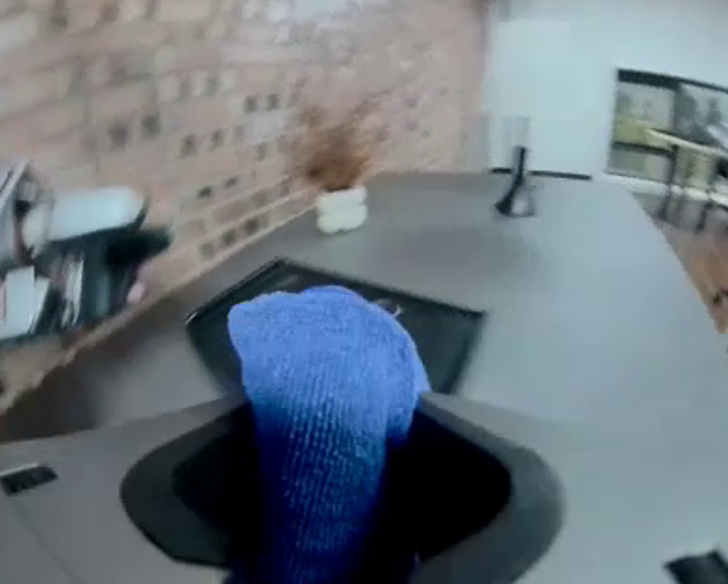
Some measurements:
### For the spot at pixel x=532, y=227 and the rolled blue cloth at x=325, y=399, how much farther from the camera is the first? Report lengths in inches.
16.6 in, approximately.

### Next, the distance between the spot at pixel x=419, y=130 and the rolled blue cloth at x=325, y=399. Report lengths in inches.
I get 63.7 in.

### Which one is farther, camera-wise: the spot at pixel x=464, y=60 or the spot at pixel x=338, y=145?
The spot at pixel x=464, y=60, it's more distant.

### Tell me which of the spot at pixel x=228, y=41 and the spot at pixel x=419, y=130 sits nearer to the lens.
The closer one is the spot at pixel x=228, y=41.

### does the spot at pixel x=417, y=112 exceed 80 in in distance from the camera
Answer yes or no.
No

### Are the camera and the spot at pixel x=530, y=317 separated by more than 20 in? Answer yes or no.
No

